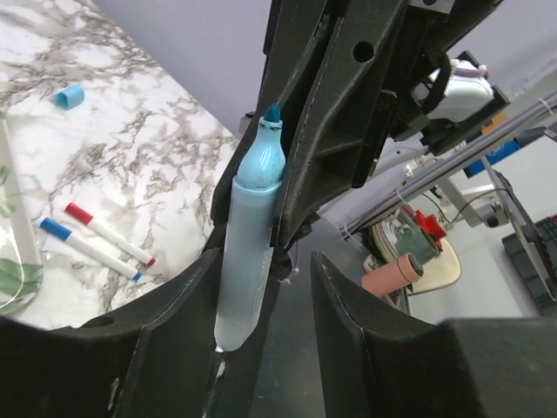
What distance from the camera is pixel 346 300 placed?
0.09 metres

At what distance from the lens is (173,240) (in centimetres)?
49.7

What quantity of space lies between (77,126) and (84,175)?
8.5cm

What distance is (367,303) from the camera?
0.280 feet

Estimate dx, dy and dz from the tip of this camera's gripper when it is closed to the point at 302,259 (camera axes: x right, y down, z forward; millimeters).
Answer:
(51, 78, 561)

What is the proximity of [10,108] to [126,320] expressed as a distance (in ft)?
1.59

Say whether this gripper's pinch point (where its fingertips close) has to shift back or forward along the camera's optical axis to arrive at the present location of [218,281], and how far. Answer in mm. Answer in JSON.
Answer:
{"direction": "back", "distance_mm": 24}

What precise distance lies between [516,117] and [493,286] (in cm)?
220.6

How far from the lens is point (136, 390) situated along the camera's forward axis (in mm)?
60

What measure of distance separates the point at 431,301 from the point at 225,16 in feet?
8.96

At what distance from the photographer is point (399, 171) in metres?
0.85

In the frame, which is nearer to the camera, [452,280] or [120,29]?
[120,29]

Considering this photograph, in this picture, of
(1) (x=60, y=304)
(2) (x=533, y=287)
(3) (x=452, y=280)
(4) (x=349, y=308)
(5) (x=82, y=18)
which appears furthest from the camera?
(2) (x=533, y=287)

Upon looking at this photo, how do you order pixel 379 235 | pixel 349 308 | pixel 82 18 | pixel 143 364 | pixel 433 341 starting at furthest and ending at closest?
pixel 379 235 → pixel 82 18 → pixel 349 308 → pixel 143 364 → pixel 433 341

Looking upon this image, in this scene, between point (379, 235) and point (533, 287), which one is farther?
point (533, 287)

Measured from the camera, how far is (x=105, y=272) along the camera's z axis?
15.66 inches

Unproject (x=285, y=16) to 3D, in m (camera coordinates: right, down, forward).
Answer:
(0.002, -0.081, 0.139)

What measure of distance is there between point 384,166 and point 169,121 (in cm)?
39.9

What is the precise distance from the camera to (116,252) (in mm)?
421

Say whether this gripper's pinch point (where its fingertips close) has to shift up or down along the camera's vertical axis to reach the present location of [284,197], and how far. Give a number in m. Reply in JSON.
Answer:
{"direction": "up", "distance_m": 0.024}

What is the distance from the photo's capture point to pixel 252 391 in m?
0.46

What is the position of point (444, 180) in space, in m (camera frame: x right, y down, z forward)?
(0.387, -0.077, 0.804)

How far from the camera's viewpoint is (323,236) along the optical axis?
2.720 feet

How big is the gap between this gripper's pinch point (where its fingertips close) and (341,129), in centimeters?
7.0

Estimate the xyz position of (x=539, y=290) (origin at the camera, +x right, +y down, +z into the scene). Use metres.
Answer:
(1.663, 0.497, 2.170)

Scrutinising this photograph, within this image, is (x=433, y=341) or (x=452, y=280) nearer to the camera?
(x=433, y=341)

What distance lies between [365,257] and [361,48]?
849 millimetres
